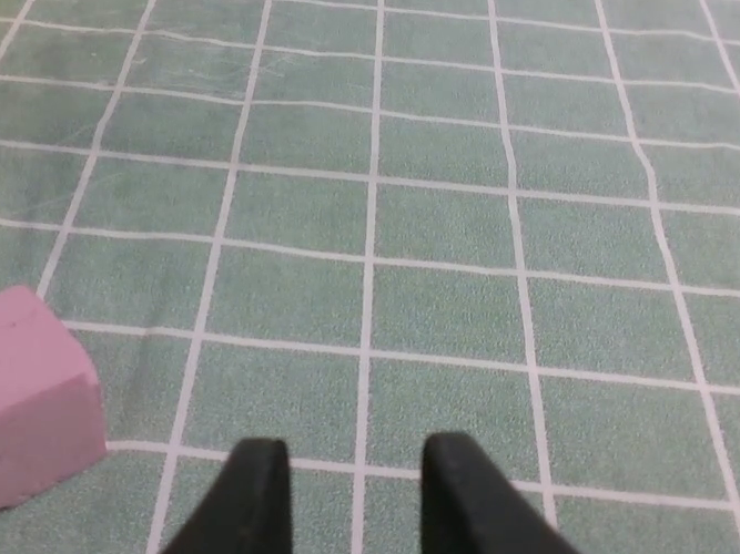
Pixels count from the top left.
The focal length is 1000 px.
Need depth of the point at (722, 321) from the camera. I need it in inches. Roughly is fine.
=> 13in
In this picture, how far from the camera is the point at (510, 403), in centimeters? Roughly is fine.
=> 29cm
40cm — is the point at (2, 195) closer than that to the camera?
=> yes
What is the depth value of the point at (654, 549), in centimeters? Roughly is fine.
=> 26cm
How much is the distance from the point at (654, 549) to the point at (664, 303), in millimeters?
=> 93mm
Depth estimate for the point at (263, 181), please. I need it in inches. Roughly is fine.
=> 14in
